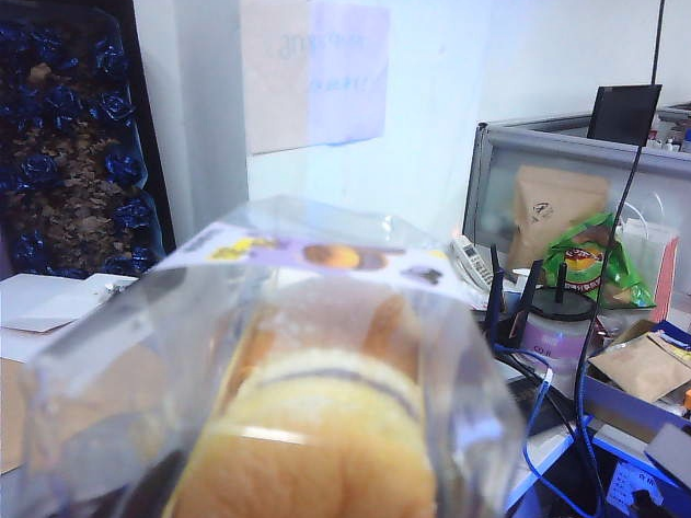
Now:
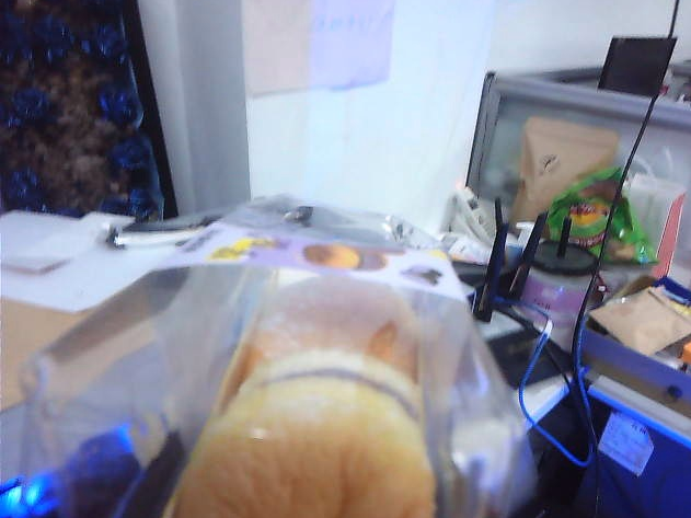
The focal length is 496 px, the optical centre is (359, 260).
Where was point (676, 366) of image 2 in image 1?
[679, 413]
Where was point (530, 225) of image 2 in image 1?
[526, 270]
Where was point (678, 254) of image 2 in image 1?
[675, 298]
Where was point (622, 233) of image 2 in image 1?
[618, 278]
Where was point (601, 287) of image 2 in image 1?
[601, 332]
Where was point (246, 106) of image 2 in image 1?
[247, 165]
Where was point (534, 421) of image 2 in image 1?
[540, 473]
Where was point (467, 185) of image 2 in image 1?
[463, 233]
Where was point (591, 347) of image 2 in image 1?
[594, 395]
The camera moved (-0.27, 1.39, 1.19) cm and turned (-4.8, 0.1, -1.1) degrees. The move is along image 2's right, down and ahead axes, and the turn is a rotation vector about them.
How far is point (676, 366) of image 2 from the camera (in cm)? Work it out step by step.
Same point in image 1: (679, 413)
Lens distortion: small
Corrected for the turn = (679, 413) rotated by (4.8, -0.1, 1.1) degrees = (668, 374)
Parallax in x = 668 - 676 = -8 px, too small to triangulate
Depth by eye ~ 77.2 cm
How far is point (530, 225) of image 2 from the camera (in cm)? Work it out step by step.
Same point in image 1: (526, 270)
Lens distortion: small
Corrected for the turn = (526, 270) rotated by (4.8, -0.1, 1.1) degrees = (525, 232)
Parallax in y = 232 - 225 = 7 px, too small to triangulate
Depth by eye ~ 103.1 cm
